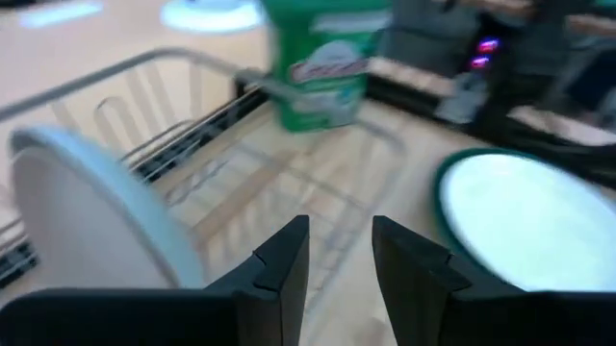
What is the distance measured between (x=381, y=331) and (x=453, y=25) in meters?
2.783

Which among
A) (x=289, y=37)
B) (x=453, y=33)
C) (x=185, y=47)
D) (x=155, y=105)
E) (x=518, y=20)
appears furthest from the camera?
(x=453, y=33)

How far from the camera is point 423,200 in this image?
0.429 metres

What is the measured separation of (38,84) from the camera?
579 mm

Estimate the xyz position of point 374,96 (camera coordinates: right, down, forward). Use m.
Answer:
(0.123, -0.153, 0.601)

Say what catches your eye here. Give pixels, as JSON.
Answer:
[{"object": "grey plate", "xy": [87, 221]}]

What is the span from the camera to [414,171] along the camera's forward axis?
0.470 meters

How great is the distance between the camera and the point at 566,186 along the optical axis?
0.428 meters

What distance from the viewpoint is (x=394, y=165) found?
18.73 inches

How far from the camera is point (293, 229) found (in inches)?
3.59

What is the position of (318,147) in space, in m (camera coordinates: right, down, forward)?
(0.011, -0.045, 0.492)

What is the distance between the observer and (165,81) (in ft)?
2.015

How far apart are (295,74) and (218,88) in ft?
0.782

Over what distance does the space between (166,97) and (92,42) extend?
0.329 meters

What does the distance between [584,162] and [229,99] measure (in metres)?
0.596

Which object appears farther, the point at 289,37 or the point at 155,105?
the point at 155,105

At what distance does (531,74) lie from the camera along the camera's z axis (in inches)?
17.04

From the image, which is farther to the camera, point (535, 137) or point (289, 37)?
point (535, 137)
